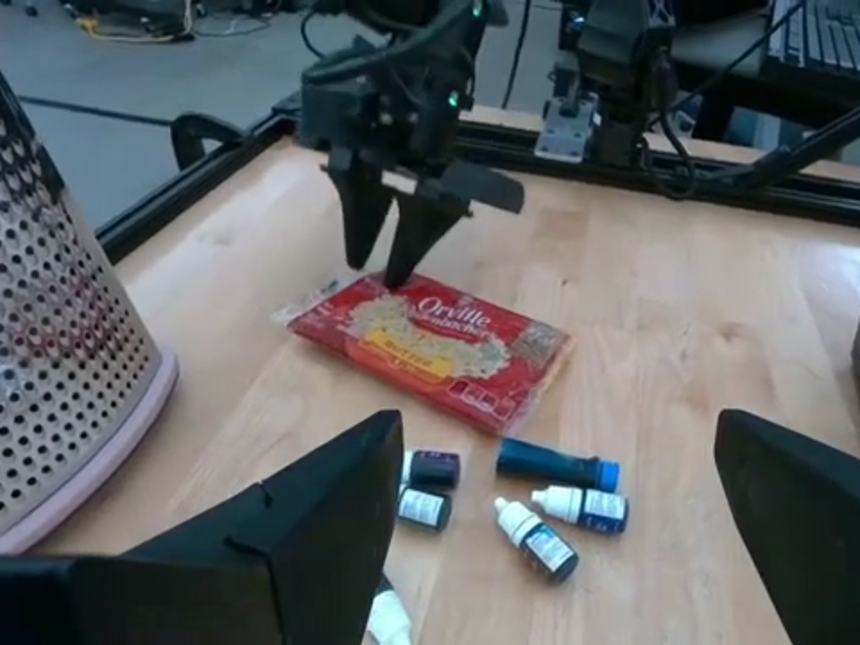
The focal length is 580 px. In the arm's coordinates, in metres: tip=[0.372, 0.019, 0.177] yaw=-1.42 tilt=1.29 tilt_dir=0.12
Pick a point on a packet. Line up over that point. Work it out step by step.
Packet: pixel (429, 337)
Spot straight below the gripper: below the image
Offset right in the image ≈ -0.046 m
Offset up in the image ≈ 0.222 m
Image right, in the arm's axes = (cos(yaw), sin(yaw)) = (cos(-1.42), sin(-1.42)) = (0.150, -0.989)
Image up, in the arm's axes = (-sin(yaw), cos(yaw)) = (0.989, 0.150)
Move = offset right * image right + offset up * image up = -0.046 * (0.150, -0.989) + 0.222 * (0.989, 0.150) = (0.213, 0.079) m
New position = tip + move = (0.372, 0.019) + (0.213, 0.079) = (0.585, 0.098) m
Distance to move = sqrt(0.213^2 + 0.079^2) = 0.227 m
Already lined up (within 0.02 m)? 0.227 >= 0.02, so no
